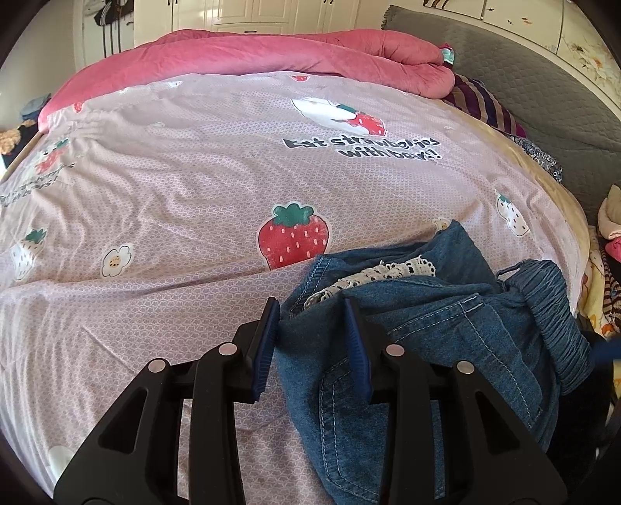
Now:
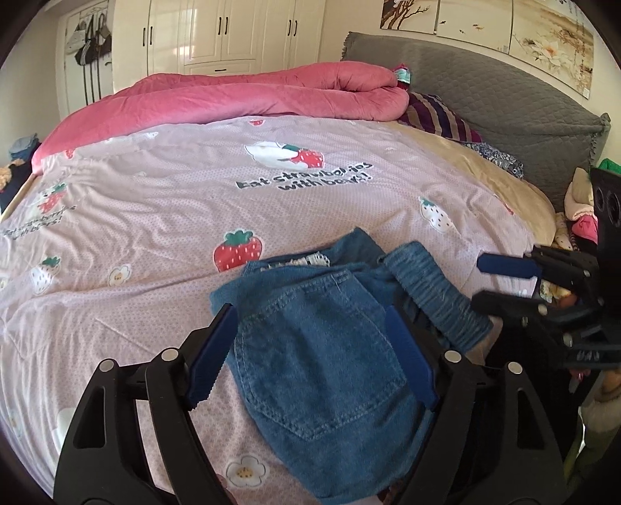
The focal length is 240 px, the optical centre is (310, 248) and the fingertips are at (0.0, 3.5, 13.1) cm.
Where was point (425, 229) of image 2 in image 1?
[503, 229]
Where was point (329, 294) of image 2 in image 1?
[458, 332]
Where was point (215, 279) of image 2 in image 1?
[264, 280]
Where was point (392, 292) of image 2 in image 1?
[518, 325]
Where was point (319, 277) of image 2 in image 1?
[438, 301]
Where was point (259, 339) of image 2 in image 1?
[360, 403]
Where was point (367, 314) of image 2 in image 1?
[505, 362]
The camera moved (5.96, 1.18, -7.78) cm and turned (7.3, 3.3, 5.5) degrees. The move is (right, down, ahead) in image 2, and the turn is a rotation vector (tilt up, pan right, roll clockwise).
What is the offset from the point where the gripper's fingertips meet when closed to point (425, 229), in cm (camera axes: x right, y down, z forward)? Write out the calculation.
Same point in image 1: (503, 229)
Lens distortion: too large to triangulate
Depth ≈ 32.1 cm
Right of the camera ≈ 16.9 cm
Down from the camera ≈ -2.7 cm
From the fingertips = (right, down, depth) - fingertips = (16.9, -2.7, 32.1) - (0.0, 3.5, 13.1) = (16.9, -6.2, 19.0) cm
Would the fingertips close on that exact spot? no
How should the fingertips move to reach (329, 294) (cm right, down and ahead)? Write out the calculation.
Same point in image 1: (458, 332)
Lens distortion: too large to triangulate
Depth ≈ 17.0 cm
Right of the camera ≈ 1.4 cm
Down from the camera ≈ 3.4 cm
From the fingertips = (right, down, depth) - fingertips = (1.4, 3.4, 17.0) - (0.0, 3.5, 13.1) = (1.4, -0.1, 3.9) cm
Would the fingertips close on that exact spot? no
